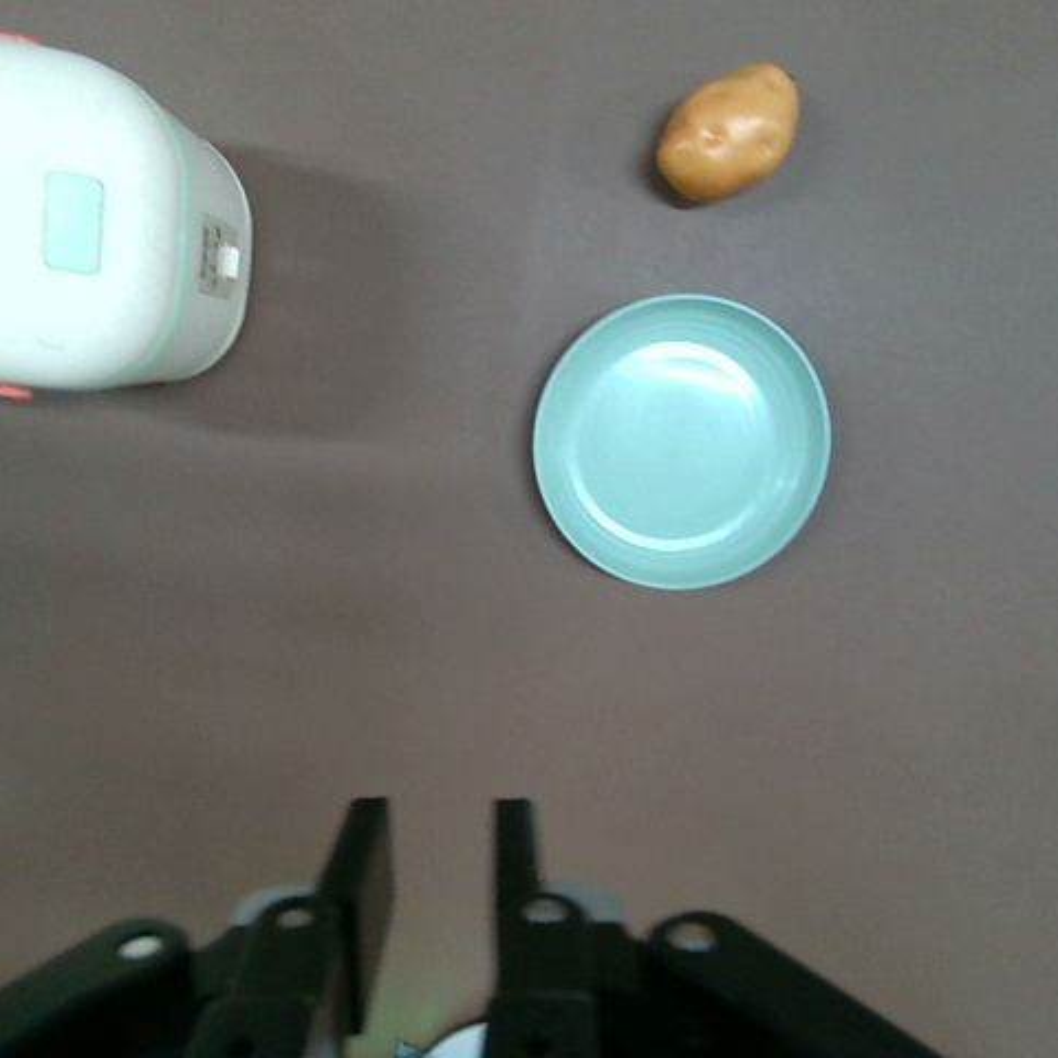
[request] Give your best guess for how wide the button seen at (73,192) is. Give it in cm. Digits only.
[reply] 2.7
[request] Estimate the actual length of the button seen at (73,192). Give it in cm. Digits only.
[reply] 4.4
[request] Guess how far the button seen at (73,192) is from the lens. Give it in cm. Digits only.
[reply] 39.5
